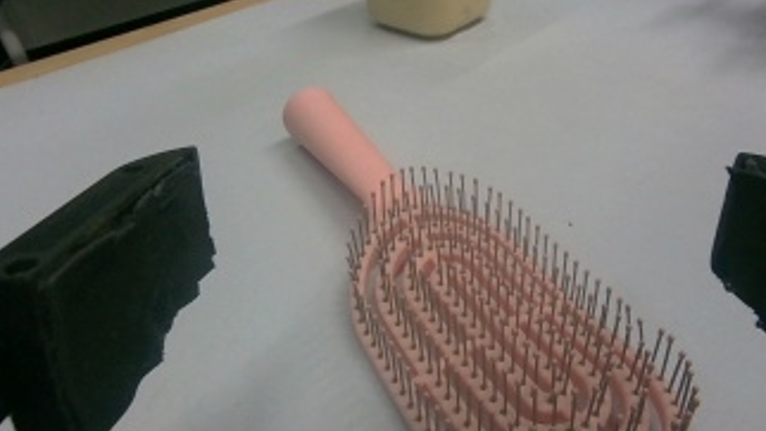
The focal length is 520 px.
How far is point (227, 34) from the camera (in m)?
0.437
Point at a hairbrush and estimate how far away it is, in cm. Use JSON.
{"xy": [510, 351], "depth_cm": 16.3}
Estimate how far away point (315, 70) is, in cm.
36.8
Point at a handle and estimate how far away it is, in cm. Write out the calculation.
Pixel: (322, 127)
Edges: (318, 161), (355, 124)
Apparent span = √((355 - 318)² + (161 - 124)²) = 52 px
Real span ≈ 2.5 cm
Distance from the camera = focal length × real span / apparent span = 520 × 2.5 / 52 = 25.0 cm
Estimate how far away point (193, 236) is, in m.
0.084
